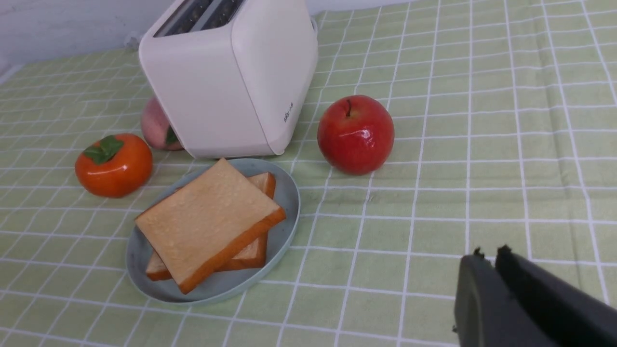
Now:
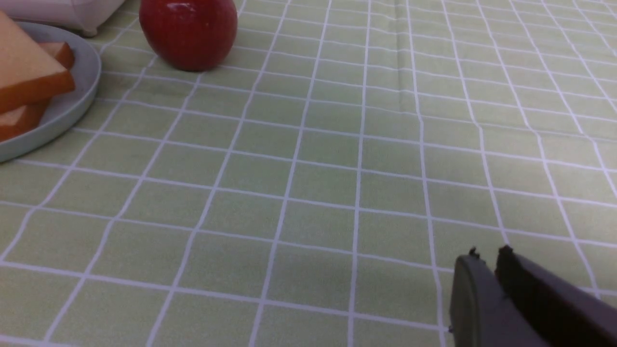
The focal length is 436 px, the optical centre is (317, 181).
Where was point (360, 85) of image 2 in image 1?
[517, 159]
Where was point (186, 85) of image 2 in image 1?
[362, 191]
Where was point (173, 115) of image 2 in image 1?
[358, 223]
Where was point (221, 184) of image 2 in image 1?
[408, 289]
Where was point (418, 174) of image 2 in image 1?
[591, 259]
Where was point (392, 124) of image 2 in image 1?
[556, 202]
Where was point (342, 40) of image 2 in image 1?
[490, 109]
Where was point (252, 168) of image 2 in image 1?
[431, 269]
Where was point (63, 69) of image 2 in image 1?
[276, 206]
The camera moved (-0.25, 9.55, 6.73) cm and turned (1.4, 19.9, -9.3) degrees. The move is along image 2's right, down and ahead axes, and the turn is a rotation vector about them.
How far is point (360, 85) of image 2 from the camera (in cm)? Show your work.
Same point in image 1: (517, 159)
Lens distortion: small
Without the rotation = (517, 159) rotated by (-1.4, -19.9, 9.3) degrees = (354, 189)
Shift in y = 189 - 85 = 104 px
Pixels from centre = 189 - 181 = 8 px
Depth = (focal length · move down - pixels from centre · move ahead) / shift = (436 · 9.55 - 8 · 6.73) / 104 = (4163.8 - 53.84) / 104 = 4109.96 / 104 = 39.5 cm
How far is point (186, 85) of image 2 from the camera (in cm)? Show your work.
Same point in image 1: (362, 191)
Lens distortion: small
Without the rotation = (362, 191) rotated by (-1.4, -19.9, 9.3) degrees = (206, 197)
Shift in y = 197 - 85 = 112 px
Pixels from centre = 197 - 181 = 16 px
Depth = (focal length · move down - pixels from centre · move ahead) / shift = (436 · 9.55 - 16 · 6.73) / 112 = (4163.8 - 107.68) / 112 = 4056.12 / 112 = 36.2 cm
